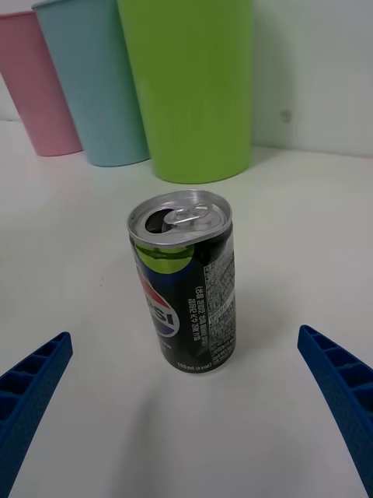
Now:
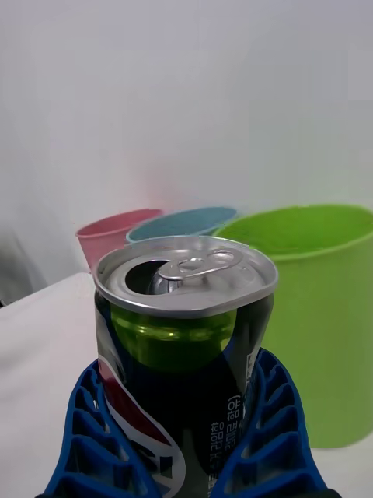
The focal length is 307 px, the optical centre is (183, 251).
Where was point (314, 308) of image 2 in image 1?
[193, 31]
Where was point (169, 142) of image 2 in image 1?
out of view
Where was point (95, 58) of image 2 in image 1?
out of view
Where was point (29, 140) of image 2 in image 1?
out of view
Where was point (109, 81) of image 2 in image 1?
out of view
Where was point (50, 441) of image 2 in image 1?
out of view
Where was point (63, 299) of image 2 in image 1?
out of view
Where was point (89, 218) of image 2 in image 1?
out of view
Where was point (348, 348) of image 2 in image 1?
[221, 80]
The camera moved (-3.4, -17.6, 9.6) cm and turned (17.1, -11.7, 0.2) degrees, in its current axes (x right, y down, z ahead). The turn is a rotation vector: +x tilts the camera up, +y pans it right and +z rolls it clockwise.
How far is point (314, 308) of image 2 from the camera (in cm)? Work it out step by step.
Same point in image 1: (193, 31)
Lens distortion: small
Corrected for the turn = (193, 31) rotated by (-17.1, 11.7, -0.2) degrees = (251, 145)
Disparity in y = 145 - 308 = -163 px
Pixels from centre = 145 - 251 = -106 px
Depth = (focal length · move down - pixels from centre · move ahead) / disparity = (307 · (-17.6) - (-106) · 9.6) / (-163) = (-5403.2 - (-1017.6)) / (-163) = -4385.6 / (-163) = 26.9 cm
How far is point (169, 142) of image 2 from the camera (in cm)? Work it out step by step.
Same point in image 1: out of view, so can't triangulate
Estimated depth ≈ 52.7 cm
